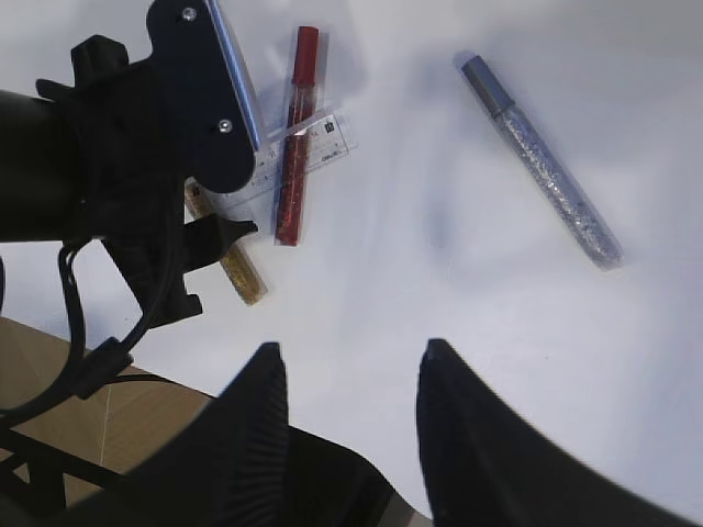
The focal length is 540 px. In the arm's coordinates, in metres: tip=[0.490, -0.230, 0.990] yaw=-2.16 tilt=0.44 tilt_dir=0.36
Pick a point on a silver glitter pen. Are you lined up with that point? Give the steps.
Silver glitter pen: pixel (544, 165)
Where the gripper would land: (467, 229)
Error right in the picture ~ 0.039 m
Error up in the picture ~ 0.037 m
Picture right, in the arm's axes = (cos(yaw), sin(yaw)) = (cos(-2.16), sin(-2.16)) = (-0.556, -0.831)
Picture up, in the arm's axes = (-sin(yaw), cos(yaw)) = (0.831, -0.556)
Move = error right * picture right + error up * picture up = 0.039 * (-0.556, -0.831) + 0.037 * (0.831, -0.556) = (0.009, -0.053) m
Goal = tip + move = (0.490, -0.230) + (0.009, -0.053) = (0.499, -0.283) m
Length of the move = sqrt(0.009**2 + (-0.053)**2) = 0.054 m
Lined up (within 0.02 m)? 0.054 >= 0.02, so no
